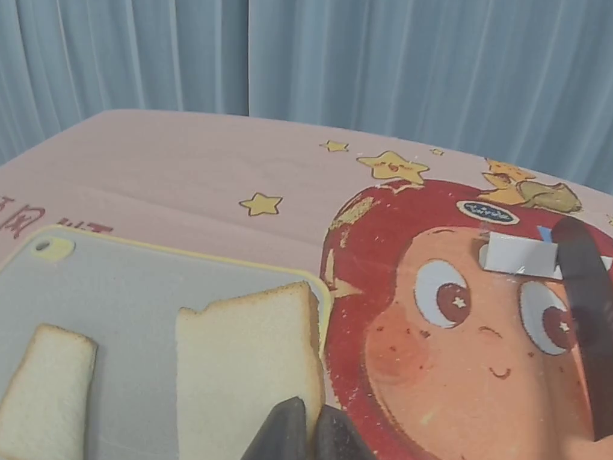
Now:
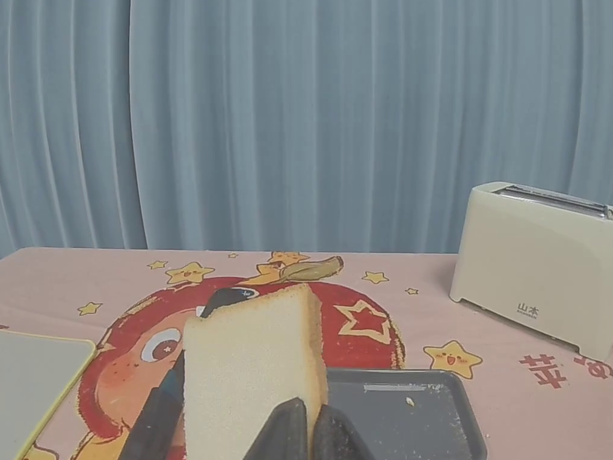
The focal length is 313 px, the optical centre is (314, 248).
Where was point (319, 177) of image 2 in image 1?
[478, 74]
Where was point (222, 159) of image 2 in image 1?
[359, 29]
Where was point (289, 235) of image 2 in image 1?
[424, 135]
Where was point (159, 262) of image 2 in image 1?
[336, 144]
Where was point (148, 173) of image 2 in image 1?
[263, 34]
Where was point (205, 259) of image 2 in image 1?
[404, 150]
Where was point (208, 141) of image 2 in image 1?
[347, 3]
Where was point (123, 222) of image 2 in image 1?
[221, 91]
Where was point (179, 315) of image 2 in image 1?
[432, 237]
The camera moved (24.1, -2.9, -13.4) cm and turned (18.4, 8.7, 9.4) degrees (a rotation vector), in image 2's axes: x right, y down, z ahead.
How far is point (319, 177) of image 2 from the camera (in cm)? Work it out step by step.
Match in image 1: (478, 74)
Lens distortion: too large to triangulate
Depth by eye ≈ 102.2 cm
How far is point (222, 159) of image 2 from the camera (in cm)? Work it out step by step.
Match in image 1: (359, 29)
Lens distortion: too large to triangulate
Depth by eye ≈ 104.8 cm
